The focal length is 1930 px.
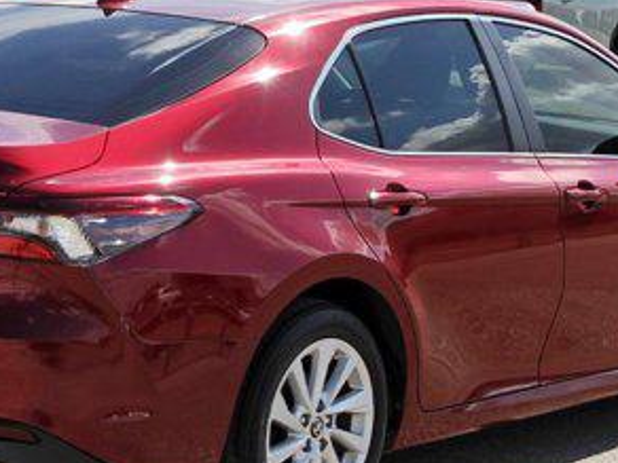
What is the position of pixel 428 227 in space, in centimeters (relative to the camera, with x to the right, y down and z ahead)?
(35, -1, 568)

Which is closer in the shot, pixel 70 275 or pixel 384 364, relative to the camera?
pixel 70 275

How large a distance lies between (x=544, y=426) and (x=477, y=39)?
5.24ft

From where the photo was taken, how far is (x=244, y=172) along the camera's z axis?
203 inches

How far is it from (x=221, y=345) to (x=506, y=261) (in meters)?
1.35

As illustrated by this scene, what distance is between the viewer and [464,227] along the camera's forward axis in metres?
5.83

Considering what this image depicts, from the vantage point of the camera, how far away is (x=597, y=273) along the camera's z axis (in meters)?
6.43

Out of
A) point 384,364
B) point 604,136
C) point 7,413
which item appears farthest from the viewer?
point 604,136

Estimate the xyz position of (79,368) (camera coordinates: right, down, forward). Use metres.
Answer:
(-0.56, 0.34, 4.71)

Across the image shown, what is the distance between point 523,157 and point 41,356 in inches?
82.7

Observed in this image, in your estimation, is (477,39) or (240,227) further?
(477,39)

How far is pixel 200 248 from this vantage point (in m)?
4.92

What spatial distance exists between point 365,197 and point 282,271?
483mm

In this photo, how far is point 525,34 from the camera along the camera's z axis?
21.3 feet

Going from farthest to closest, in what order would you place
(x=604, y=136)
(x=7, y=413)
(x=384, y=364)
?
(x=604, y=136)
(x=384, y=364)
(x=7, y=413)

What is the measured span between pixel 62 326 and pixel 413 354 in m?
1.34

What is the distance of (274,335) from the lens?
519 cm

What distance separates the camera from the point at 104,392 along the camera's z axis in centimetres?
476

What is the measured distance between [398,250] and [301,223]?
1.45 feet

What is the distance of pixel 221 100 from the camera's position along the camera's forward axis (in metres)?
5.26

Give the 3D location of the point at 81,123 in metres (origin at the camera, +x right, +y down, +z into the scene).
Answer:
(-0.60, -0.28, 5.05)

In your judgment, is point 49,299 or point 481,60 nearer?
point 49,299

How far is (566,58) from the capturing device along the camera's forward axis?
667cm
